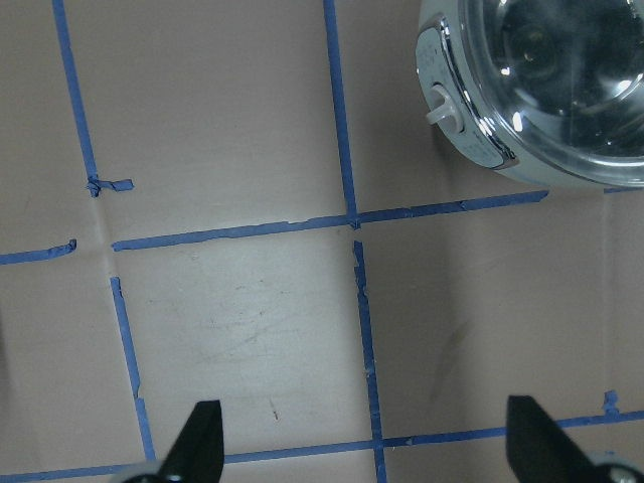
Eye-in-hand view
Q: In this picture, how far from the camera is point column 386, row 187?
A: ~440 millimetres.
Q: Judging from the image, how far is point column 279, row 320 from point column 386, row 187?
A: ~168 millimetres.
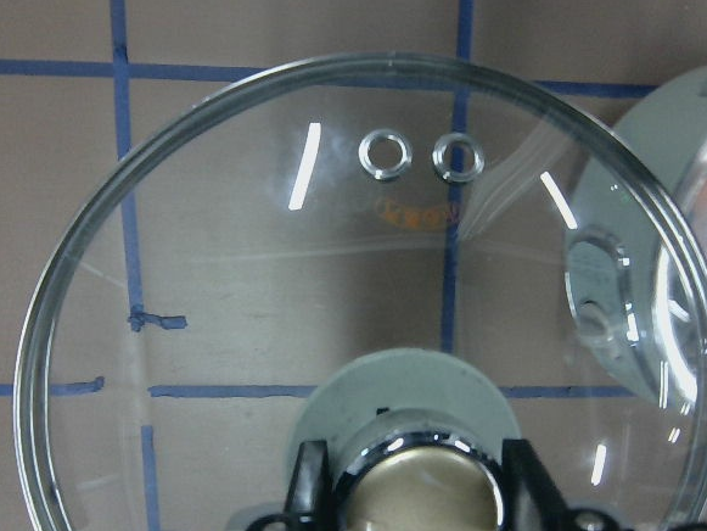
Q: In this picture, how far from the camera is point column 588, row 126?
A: ~197 millimetres.
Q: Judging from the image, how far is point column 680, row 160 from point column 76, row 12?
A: ~383 millimetres.
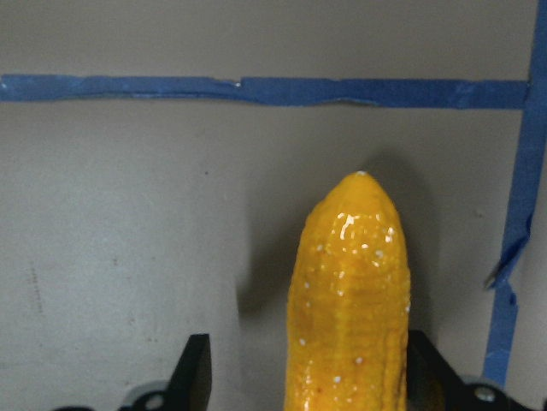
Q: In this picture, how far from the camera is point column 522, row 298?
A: ~156 millimetres.
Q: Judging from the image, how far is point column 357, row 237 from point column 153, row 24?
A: ~102 millimetres.
